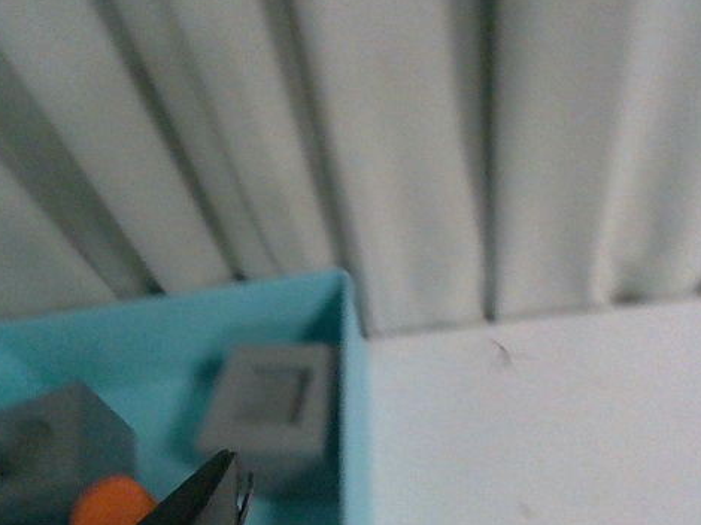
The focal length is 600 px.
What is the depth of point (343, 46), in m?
0.31
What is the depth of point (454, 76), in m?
0.35
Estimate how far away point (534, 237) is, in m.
0.45
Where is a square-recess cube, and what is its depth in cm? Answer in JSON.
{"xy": [270, 415], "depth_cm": 40.3}
